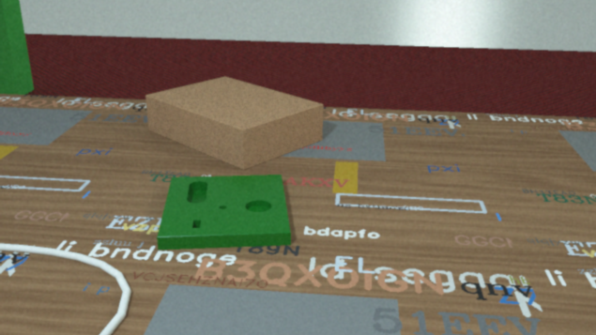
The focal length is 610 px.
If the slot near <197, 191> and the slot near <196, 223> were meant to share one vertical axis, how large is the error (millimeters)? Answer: 54 millimeters
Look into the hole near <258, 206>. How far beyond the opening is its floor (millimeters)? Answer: 5 millimeters
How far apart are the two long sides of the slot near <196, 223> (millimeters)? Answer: 6 millimeters
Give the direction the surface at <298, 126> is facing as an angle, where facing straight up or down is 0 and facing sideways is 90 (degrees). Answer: 90 deg
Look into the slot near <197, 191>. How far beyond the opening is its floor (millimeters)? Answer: 8 millimeters
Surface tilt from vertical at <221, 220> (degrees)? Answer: 90 deg
